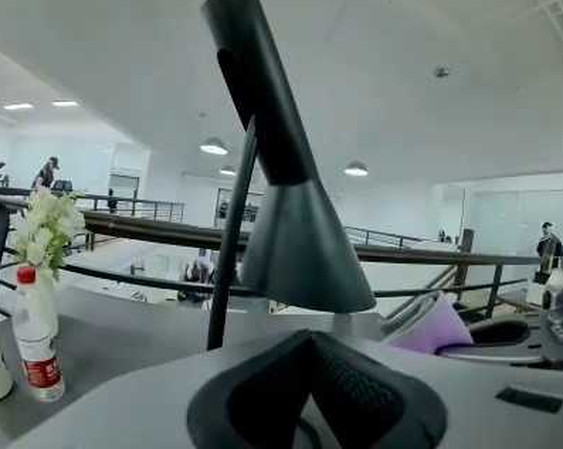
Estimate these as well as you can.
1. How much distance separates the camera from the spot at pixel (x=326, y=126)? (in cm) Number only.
424.0
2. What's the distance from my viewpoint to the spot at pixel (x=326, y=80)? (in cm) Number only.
301.0
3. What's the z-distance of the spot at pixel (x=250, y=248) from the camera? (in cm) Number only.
18.1
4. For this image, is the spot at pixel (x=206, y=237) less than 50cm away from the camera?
No
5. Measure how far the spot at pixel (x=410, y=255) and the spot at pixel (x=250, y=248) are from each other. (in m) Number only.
1.011
